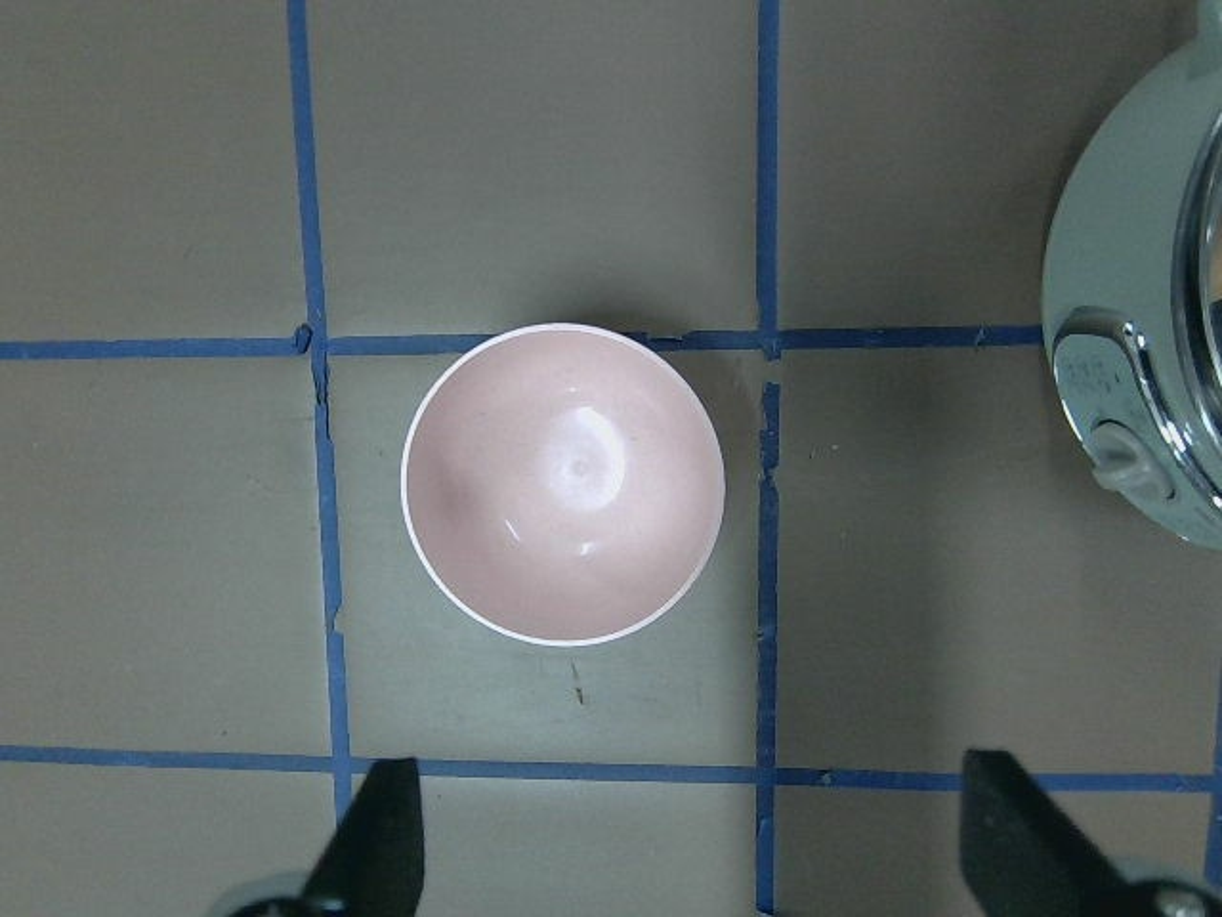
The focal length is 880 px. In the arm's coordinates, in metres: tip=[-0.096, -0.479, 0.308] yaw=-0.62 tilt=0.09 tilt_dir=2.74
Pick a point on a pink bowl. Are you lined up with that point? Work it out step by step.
Pink bowl: pixel (566, 478)
Where the gripper would land: (690, 511)
Error right in the image ≈ -0.065 m
Error up in the image ≈ 0.010 m
Image right, in the arm's axes = (cos(yaw), sin(yaw)) = (cos(-0.62), sin(-0.62)) = (0.814, -0.581)
Image up, in the arm's axes = (-sin(yaw), cos(yaw)) = (0.581, 0.814)
Move = error right × image right + error up × image up = -0.065 × (0.814, -0.581) + 0.010 × (0.581, 0.814) = (-0.047, 0.046) m
Target = tip + move = (-0.096, -0.479) + (-0.047, 0.046) = (-0.143, -0.433) m
Length of the move = √((-0.047)² + 0.046²) = 0.066 m
Lined up (within 0.02 m)? 0.066 ≥ 0.02, so no
